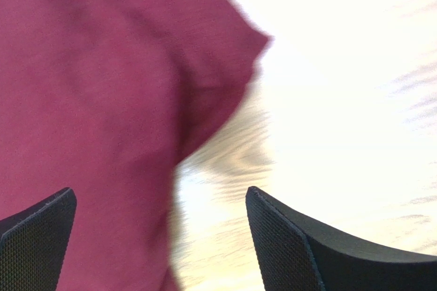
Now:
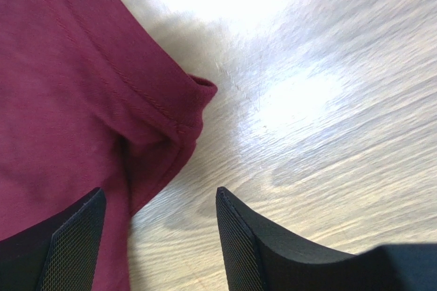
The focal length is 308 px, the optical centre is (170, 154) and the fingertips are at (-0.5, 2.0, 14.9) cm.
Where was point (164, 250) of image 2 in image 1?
[207, 192]
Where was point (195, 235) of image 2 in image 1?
[237, 181]
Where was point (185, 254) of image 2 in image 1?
[228, 199]
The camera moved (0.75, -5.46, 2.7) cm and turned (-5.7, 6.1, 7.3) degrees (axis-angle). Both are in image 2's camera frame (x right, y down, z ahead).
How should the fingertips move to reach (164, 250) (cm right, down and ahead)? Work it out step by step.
Same point in image 1: (207, 192)
Lens distortion: small
Corrected for the turn = (207, 192) rotated by (5.7, -6.1, -7.3) degrees = (176, 158)
Shift in y = 158 - 250 = -92 px
Pixels from centre = 158 - 154 = 4 px
Depth = (focal length × move down - pixels from centre × move ahead) / shift = (308 × (-5.46) - 4 × 2.7) / (-92) = (-1681.68 - 10.8) / (-92) = -1692.48 / (-92) = 18.4 cm
Right of the camera = (x - centre x) × depth / focal length = (164 - 170) × 18.4 / 308 = -0.4 cm
Down from the camera = (y - centre y) × depth / focal length = (250 - 154) × 18.4 / 308 = 5.7 cm
Offset = (right, down, depth) - fingertips = (-0.4, 5.7, 18.4) - (-0.5, 2.0, 14.9) = (0.1, 3.7, 3.5) cm
Would closing now pinch that exact spot? no
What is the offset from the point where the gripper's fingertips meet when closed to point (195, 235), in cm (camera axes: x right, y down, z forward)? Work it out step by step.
Same point in image 1: (237, 181)
Lens distortion: small
Corrected for the turn = (237, 181) rotated by (5.7, -6.1, -7.3) degrees = (204, 144)
Shift in y = 144 - 235 = -91 px
Pixels from centre = 144 - 154 = -10 px
Depth = (focal length × move down - pixels from centre × move ahead) / shift = (308 × (-5.46) - (-10) × 2.7) / (-91) = (-1681.68 - (-27)) / (-91) = -1654.68 / (-91) = 18.2 cm
Right of the camera = (x - centre x) × depth / focal length = (195 - 170) × 18.2 / 308 = 1.5 cm
Down from the camera = (y - centre y) × depth / focal length = (235 - 154) × 18.2 / 308 = 4.8 cm
Offset = (right, down, depth) - fingertips = (1.5, 4.8, 18.2) - (-0.5, 2.0, 14.9) = (2.0, 2.8, 3.3) cm
Would closing now pinch that exact spot? no
